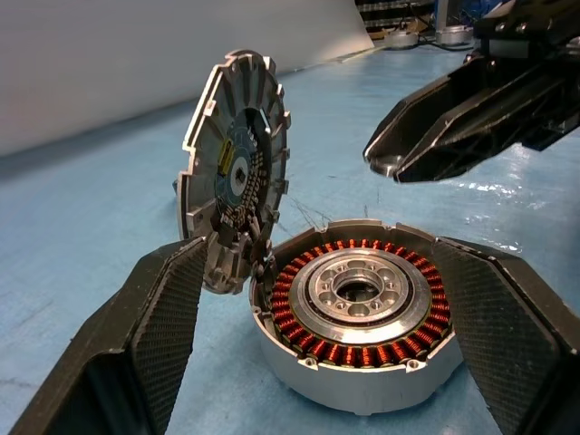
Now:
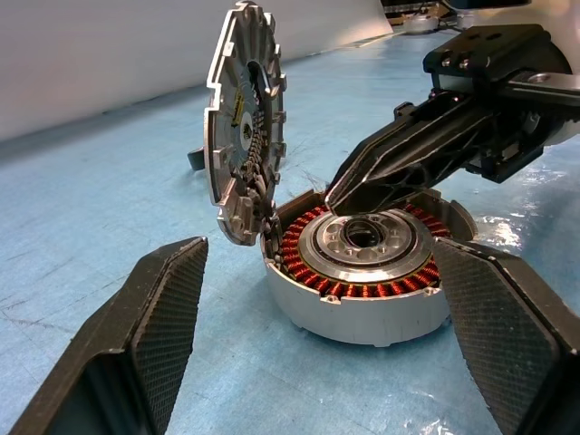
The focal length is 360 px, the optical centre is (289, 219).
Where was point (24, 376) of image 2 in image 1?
out of view
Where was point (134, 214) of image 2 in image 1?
[117, 249]
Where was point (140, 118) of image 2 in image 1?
[122, 138]
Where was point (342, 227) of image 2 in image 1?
[336, 275]
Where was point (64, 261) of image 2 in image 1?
[43, 305]
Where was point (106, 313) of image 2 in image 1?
on the gripper
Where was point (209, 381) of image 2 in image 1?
out of view
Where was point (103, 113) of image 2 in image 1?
[84, 133]
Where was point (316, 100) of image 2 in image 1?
[302, 119]
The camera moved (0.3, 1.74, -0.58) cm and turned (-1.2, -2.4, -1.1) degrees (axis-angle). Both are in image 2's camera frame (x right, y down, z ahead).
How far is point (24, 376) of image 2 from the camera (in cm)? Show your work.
Same point in image 1: out of view, so can't triangulate
Depth: about 15.1 cm
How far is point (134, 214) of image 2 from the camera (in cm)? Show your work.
Same point in image 1: (117, 249)
Lens distortion: small
With the camera's turn undone = (117, 249) rotated by (1.2, 2.4, 1.1) degrees = (135, 238)
Parallax in y = 238 - 214 = 24 px
Pixels from centre = 238 - 219 = 19 px
Depth = (focal length * move down - pixels from centre * move ahead) / parallax = (360 * 1.74 - 19 * (-0.58)) / 24 = (626.4 - (-11.02)) / 24 = 637.42 / 24 = 26.6 cm
